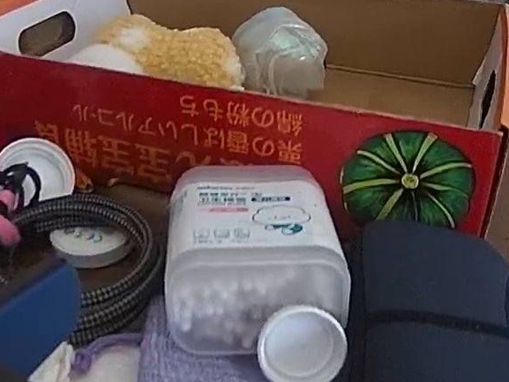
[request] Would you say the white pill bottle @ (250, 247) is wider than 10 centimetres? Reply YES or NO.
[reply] NO
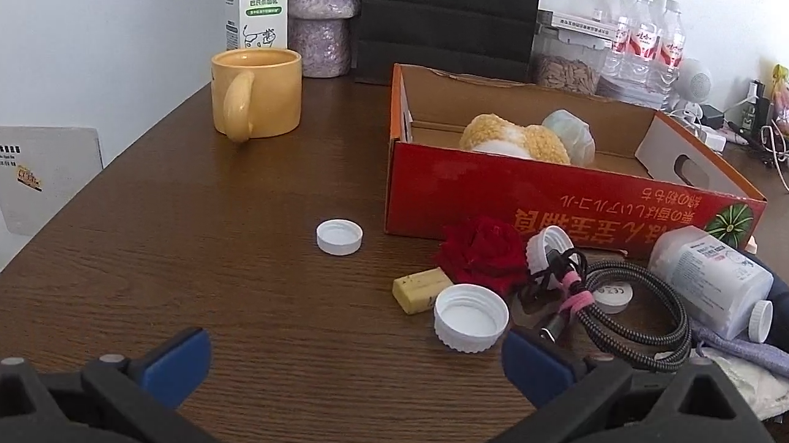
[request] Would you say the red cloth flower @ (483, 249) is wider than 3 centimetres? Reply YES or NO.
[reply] YES
